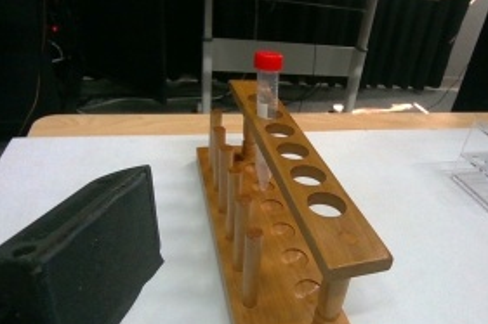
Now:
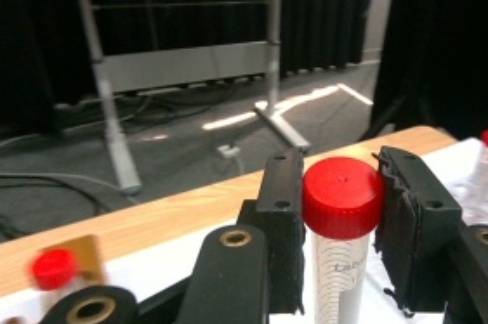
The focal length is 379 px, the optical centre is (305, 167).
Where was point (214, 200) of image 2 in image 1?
[324, 122]
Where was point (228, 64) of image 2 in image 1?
[316, 63]
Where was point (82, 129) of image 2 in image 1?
[180, 101]
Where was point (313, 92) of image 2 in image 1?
[388, 106]
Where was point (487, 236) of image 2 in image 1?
on the gripper
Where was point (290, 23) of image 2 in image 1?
[378, 38]
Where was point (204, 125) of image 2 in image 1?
hidden
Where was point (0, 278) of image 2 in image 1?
[166, 131]
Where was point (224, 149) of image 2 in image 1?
hidden
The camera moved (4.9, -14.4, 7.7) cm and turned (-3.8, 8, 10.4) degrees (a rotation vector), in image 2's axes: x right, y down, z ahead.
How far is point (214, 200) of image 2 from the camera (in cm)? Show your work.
Same point in image 1: (324, 122)
Lens distortion: small
Corrected for the turn = (324, 122) rotated by (3.8, -8, -10.4) degrees = (260, 98)
Parallax in y = 98 - 200 = -102 px
Pixels from centre = 98 - 167 = -69 px
Depth = (focal length * move down - pixels from centre * move ahead) / parallax = (379 * (-14.4) - (-69) * 7.7) / (-102) = (-5457.6 - (-531.3)) / (-102) = -4926.3 / (-102) = 48.3 cm
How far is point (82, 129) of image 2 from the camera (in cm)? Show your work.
Same point in image 1: (180, 101)
Lens distortion: small
Corrected for the turn = (180, 101) rotated by (3.8, -8, -10.4) degrees = (103, 101)
Parallax in y = 101 - 129 = -28 px
Pixels from centre = 101 - 167 = -66 px
Depth = (focal length * move down - pixels from centre * move ahead) / parallax = (379 * (-14.4) - (-66) * 7.7) / (-28) = (-5457.6 - (-508.2)) / (-28) = -4949.4 / (-28) = 176.8 cm
